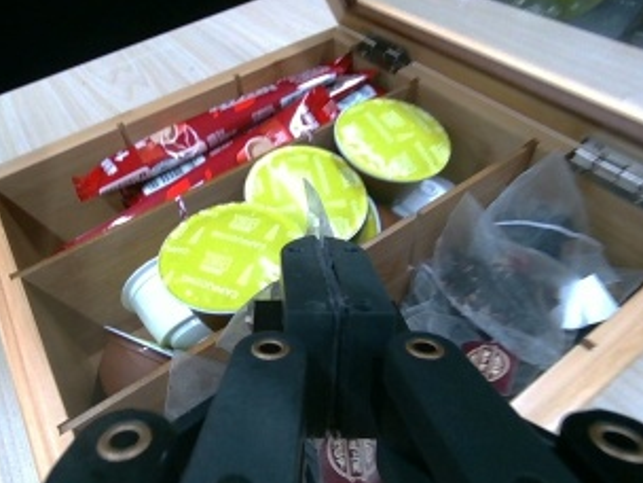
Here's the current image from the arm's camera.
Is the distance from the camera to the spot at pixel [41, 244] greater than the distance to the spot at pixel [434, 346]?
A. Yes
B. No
A
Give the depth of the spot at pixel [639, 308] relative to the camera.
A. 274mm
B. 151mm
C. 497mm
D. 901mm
B
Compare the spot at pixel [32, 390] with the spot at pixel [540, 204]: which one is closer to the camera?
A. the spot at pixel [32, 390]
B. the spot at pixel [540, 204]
A
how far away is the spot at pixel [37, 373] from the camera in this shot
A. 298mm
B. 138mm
B
